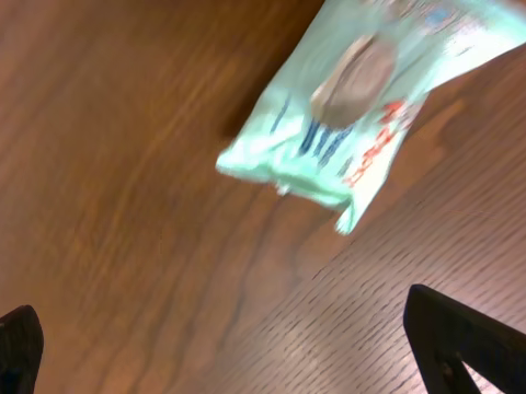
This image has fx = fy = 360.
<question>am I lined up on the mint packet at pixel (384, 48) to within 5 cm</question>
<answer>no</answer>
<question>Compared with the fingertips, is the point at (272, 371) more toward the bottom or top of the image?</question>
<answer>bottom</answer>
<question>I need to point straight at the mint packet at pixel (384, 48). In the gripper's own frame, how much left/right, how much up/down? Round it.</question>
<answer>right 7 cm, then up 7 cm</answer>
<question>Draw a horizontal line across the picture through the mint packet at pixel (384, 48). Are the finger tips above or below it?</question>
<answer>below</answer>
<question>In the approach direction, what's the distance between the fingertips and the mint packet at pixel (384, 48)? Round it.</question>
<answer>9 cm</answer>
